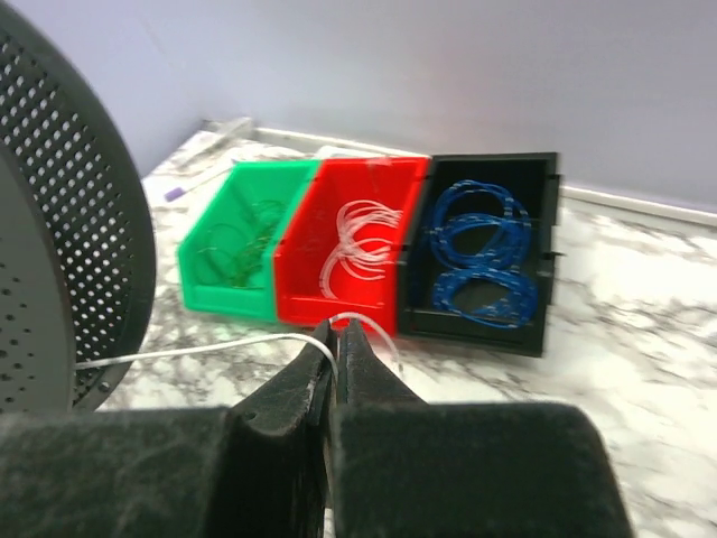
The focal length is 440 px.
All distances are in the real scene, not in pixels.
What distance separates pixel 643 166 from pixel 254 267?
42.1cm

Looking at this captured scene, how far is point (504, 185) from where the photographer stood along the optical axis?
0.42 m

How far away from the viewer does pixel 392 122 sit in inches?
22.45

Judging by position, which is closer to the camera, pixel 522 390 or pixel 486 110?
pixel 522 390

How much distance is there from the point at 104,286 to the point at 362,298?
0.972 feet

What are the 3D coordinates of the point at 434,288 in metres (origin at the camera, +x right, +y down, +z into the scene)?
(0.068, 0.015, 0.417)

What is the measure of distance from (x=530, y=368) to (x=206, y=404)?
0.30 metres

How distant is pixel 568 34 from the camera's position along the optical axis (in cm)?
36.8

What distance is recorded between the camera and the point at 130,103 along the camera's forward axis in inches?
29.46

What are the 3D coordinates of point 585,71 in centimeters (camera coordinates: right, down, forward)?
(19.7, -17.7, 38.2)

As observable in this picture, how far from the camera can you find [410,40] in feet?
1.52

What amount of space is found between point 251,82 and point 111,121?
0.59 metres

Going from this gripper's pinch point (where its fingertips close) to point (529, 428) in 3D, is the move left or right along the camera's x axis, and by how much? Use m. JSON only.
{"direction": "right", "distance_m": 0.018}

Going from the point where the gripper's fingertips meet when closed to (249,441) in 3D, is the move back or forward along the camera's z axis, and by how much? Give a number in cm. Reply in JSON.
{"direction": "back", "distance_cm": 10.8}

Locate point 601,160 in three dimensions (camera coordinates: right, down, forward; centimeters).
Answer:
(24.0, -11.2, 43.7)

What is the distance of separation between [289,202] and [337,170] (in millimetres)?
95

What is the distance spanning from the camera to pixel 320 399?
82mm

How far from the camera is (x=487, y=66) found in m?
0.43

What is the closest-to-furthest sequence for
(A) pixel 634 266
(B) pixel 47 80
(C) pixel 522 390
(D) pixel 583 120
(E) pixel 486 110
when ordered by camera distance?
(B) pixel 47 80
(C) pixel 522 390
(A) pixel 634 266
(D) pixel 583 120
(E) pixel 486 110

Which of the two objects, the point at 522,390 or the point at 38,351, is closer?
the point at 38,351

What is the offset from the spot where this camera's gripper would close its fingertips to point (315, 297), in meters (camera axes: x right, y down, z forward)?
(-0.038, 0.004, 0.264)

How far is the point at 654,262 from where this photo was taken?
38.6 centimetres

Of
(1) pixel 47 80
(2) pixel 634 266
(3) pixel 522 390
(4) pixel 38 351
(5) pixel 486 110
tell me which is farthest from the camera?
(5) pixel 486 110

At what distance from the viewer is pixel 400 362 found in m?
0.40

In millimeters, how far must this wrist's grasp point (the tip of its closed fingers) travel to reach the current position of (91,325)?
104

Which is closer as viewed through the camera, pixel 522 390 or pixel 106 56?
pixel 522 390

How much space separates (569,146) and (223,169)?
49.6 centimetres
